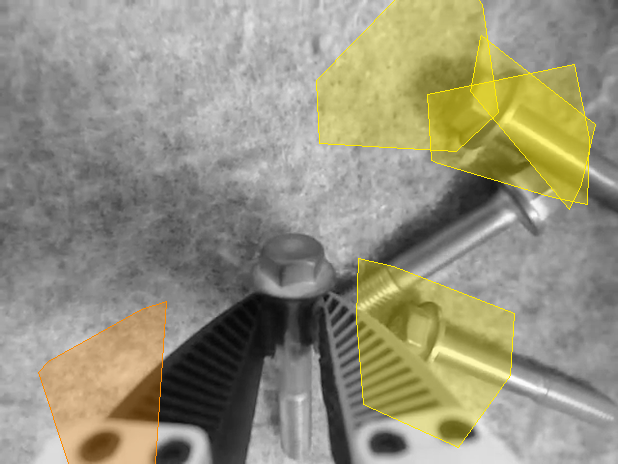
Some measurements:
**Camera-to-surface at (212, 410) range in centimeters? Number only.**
8.5

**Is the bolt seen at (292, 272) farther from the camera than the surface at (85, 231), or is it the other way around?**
surface at (85, 231)

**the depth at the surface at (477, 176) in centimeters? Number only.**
11.8

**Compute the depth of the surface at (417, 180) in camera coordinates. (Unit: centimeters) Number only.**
11.9

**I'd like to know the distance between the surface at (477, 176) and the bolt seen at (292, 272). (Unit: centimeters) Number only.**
5.7

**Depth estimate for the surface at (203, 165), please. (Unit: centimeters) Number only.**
12.0

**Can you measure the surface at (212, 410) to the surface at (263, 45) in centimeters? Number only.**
8.7

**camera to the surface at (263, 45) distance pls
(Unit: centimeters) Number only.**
11.3

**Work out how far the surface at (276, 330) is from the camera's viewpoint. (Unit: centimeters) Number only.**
11.9

